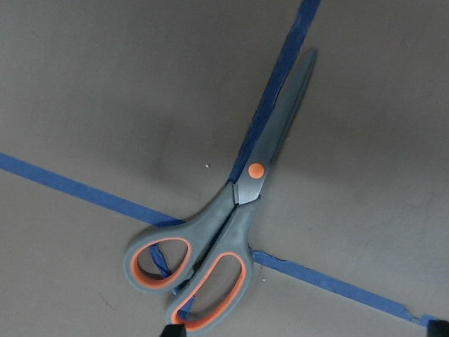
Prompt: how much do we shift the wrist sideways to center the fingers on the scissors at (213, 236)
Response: Left by 1.9 in

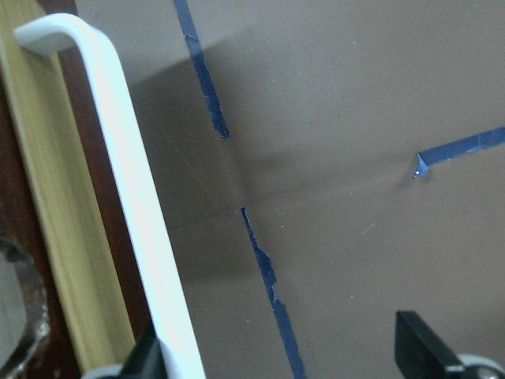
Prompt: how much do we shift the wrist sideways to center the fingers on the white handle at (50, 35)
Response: Left by 3.9 in

